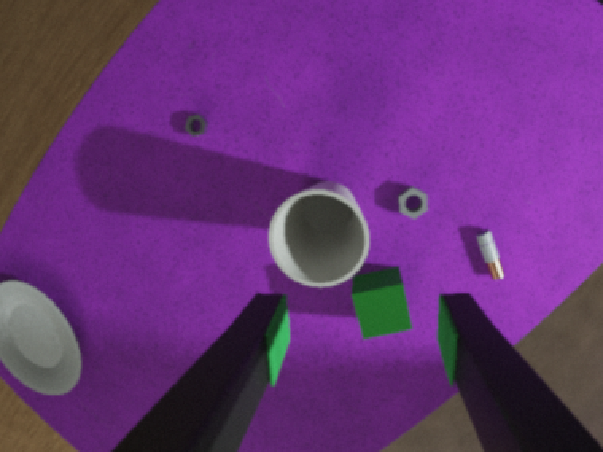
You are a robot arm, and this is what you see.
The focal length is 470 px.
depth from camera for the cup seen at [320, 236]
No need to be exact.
approximately 44 cm
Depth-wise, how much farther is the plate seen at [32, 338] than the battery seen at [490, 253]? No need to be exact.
approximately 11 cm
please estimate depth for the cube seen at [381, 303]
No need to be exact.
approximately 42 cm
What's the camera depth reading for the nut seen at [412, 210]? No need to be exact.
approximately 43 cm
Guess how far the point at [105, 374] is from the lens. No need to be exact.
approximately 54 cm
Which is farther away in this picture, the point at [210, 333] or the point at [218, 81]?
the point at [210, 333]
